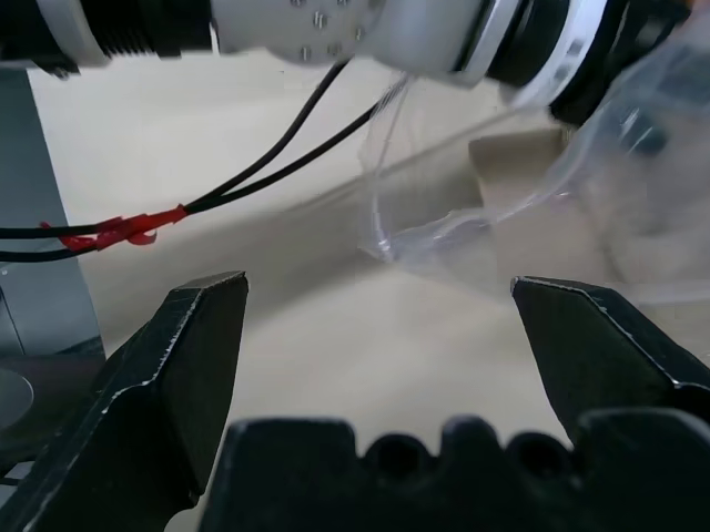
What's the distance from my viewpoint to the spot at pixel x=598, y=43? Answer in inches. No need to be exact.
Roughly 6 inches
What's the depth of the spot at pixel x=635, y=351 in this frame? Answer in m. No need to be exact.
Roughly 0.06 metres
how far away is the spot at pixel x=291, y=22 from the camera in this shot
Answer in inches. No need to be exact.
Roughly 6 inches
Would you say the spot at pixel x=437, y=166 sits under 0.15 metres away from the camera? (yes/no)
No
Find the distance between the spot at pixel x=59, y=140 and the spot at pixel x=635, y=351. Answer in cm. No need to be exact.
Roughly 38 centimetres
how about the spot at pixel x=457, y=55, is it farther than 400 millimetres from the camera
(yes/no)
No
